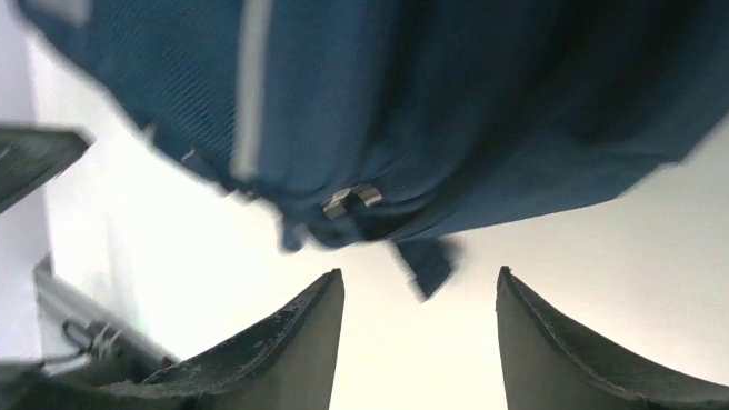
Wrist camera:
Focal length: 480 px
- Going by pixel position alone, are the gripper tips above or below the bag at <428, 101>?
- The gripper tips appear below the bag at <428, 101> in the image.
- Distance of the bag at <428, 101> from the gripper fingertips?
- The gap from the gripper tips to the bag at <428, 101> is around 0.057 meters.
